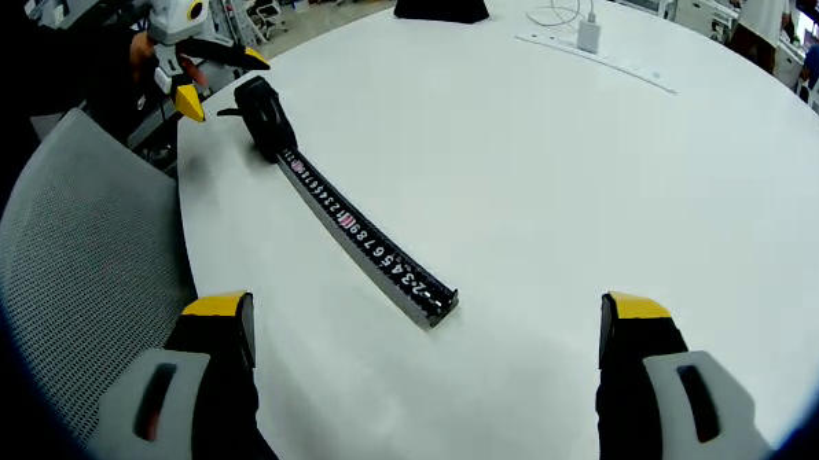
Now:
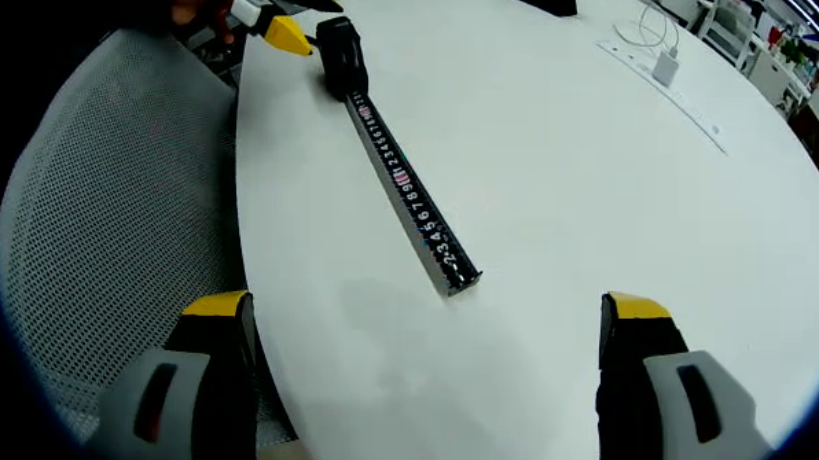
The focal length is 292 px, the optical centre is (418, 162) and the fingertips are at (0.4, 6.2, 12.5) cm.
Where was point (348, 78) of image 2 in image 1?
[275, 138]
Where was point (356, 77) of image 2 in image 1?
[282, 134]
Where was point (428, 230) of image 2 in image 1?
[387, 265]
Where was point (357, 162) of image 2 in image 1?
[301, 216]
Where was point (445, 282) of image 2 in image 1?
[421, 313]
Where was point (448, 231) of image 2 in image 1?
[408, 259]
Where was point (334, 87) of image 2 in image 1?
[264, 150]
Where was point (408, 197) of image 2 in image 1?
[358, 237]
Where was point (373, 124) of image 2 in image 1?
[307, 176]
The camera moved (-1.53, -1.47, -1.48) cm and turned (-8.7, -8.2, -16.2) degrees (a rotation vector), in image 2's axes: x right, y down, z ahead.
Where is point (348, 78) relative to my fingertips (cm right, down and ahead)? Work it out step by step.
Same point in image 1: (275, 138)
Lens distortion: too large to triangulate
Depth: about 30.8 cm
Right of the camera: about -7.8 cm
Down from the camera: about -9.3 cm
From the fingertips = (right, down, depth) - fingertips = (-7.8, -9.3, 30.8) - (0.4, 6.2, 12.5) = (-8.2, -15.5, 18.3) cm
Between the fingers? no
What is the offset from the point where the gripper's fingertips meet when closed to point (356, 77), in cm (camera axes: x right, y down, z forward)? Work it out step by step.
Same point in image 1: (282, 134)
Lens distortion: too large to triangulate
Depth: about 30.9 cm
Right of the camera: about -6.8 cm
Down from the camera: about -9.4 cm
From the fingertips = (right, down, depth) - fingertips = (-6.8, -9.4, 30.9) - (0.4, 6.2, 12.5) = (-7.2, -15.6, 18.4) cm
Between the fingers? no
